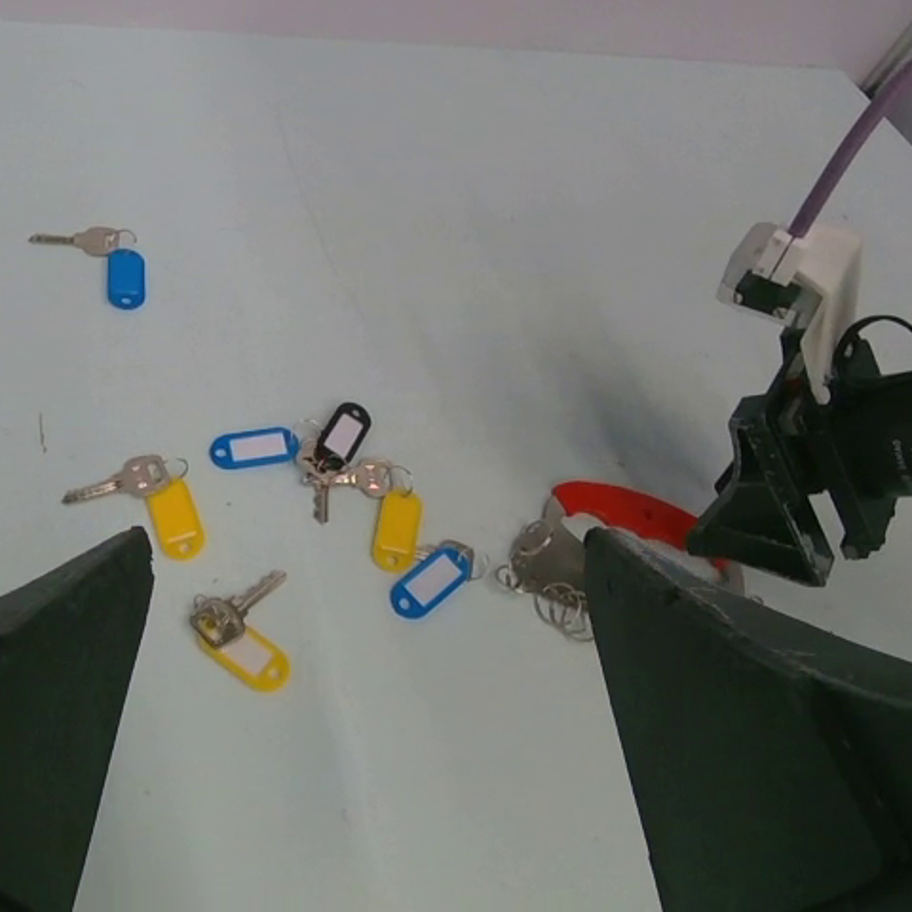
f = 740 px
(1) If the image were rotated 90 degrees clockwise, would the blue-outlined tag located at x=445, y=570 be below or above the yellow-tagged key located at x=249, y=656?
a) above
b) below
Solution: b
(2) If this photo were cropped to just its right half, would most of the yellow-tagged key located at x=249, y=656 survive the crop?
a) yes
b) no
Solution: b
